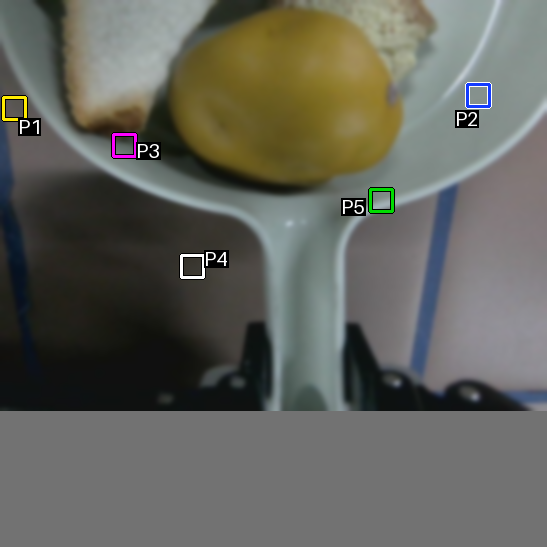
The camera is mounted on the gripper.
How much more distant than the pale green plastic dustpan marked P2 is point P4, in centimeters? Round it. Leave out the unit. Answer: 6
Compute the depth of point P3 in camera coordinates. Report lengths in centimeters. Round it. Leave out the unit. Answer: 15
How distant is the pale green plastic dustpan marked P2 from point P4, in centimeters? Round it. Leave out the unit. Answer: 17
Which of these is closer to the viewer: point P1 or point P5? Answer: point P5
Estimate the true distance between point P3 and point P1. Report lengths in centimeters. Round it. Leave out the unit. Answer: 10
